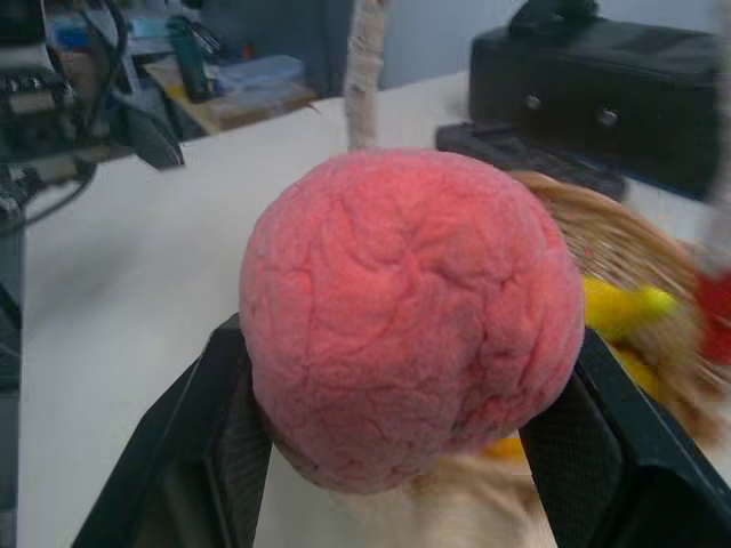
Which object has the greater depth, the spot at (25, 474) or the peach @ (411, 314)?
spot at (25, 474)

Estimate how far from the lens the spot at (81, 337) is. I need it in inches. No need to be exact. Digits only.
14

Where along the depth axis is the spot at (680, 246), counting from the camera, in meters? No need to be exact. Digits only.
0.24

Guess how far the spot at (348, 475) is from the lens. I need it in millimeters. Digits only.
68

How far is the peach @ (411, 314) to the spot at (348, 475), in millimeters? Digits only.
28

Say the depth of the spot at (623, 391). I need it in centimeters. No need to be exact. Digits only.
6

